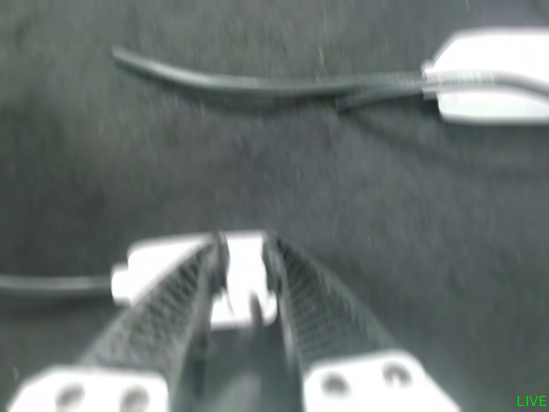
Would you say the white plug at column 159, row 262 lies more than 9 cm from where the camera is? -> Yes
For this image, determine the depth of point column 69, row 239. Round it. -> 15 cm
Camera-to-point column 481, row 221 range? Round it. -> 15 cm
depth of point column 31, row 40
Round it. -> 16 cm
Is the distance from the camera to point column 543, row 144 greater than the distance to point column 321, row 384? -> Yes
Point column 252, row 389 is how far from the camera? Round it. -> 14 cm
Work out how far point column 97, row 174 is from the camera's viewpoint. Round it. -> 15 cm
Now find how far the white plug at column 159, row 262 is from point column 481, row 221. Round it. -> 12 cm
